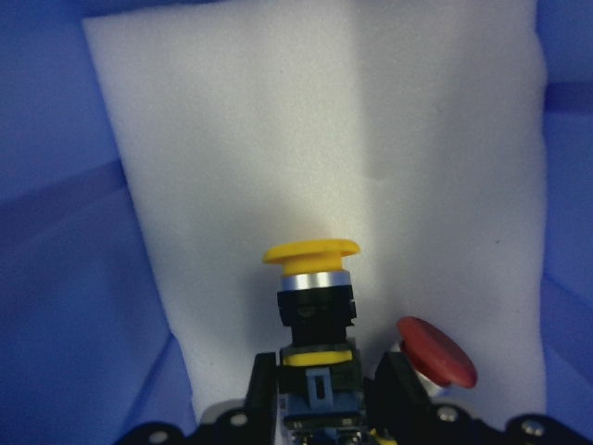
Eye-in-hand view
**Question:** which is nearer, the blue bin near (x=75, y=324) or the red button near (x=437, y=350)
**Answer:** The blue bin is closer.

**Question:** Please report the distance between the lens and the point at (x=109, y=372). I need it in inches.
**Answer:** That's 5.8 in.

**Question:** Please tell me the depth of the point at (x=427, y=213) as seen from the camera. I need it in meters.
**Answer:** 0.187 m, roughly.

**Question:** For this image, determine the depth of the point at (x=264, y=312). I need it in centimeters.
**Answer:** I'd say 19.9 cm.

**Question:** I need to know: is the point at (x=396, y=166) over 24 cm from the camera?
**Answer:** No

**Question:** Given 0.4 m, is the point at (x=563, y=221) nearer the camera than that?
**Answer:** Yes

